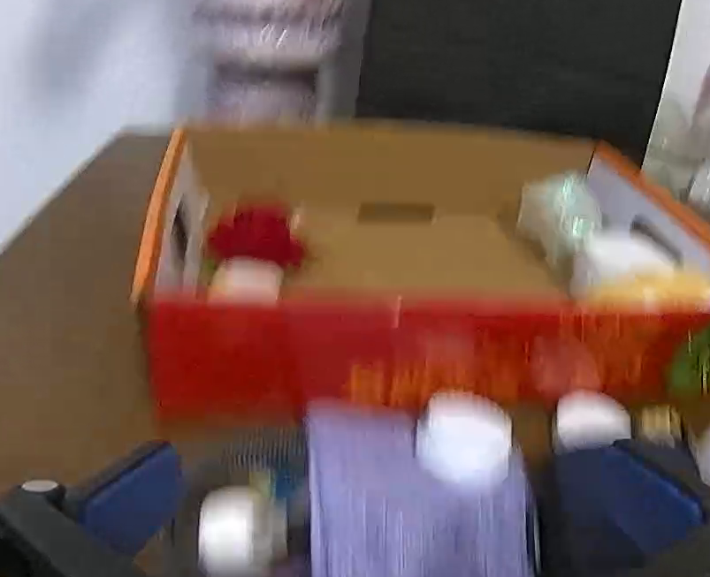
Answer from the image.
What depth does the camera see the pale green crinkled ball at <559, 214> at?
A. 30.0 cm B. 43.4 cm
B
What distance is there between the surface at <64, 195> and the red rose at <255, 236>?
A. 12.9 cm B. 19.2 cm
B
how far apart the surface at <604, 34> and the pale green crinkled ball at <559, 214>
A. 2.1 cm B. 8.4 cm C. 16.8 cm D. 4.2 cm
C
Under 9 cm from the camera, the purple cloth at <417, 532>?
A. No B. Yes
A
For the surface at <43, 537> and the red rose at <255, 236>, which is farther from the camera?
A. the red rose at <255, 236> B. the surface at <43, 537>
A
